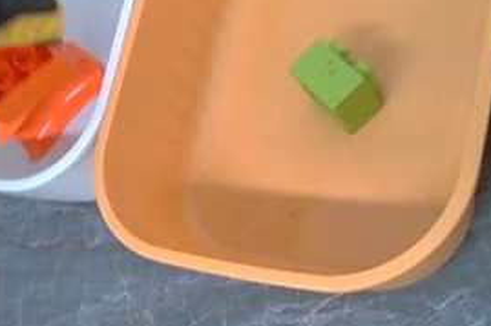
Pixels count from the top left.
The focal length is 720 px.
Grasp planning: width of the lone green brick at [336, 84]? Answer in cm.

2.6 centimeters

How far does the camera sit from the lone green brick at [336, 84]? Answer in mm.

306 millimeters

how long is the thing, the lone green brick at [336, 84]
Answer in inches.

1.7 inches

